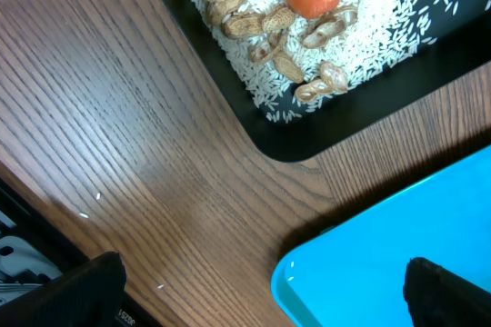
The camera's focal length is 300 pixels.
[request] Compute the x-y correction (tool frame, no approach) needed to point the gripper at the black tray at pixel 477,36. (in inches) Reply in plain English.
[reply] Approximately 4.9 in to the right and 2.5 in up.
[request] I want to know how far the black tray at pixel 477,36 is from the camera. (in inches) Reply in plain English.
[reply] Roughly 6.7 in from the viewpoint.
